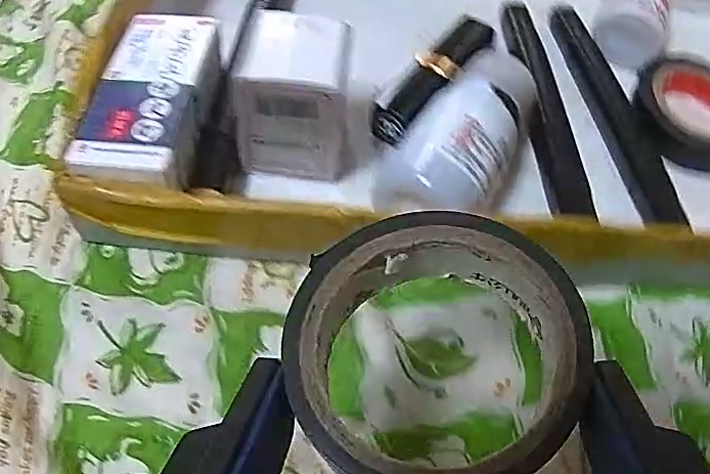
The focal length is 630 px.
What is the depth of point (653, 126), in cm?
25.1
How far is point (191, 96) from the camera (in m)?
0.20
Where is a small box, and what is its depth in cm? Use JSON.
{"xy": [287, 89], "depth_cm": 18.9}
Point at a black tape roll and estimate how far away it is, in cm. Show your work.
Location: (481, 251)
Edge pixels: (281, 358), (592, 358)
Size in pixels = 592 − 281 = 311 px
True size ≈ 5.8 cm
Distance from the camera = focal length × true size ÷ size in pixels = 630 × 5.8 ÷ 311 = 11.7 cm
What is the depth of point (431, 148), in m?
0.20
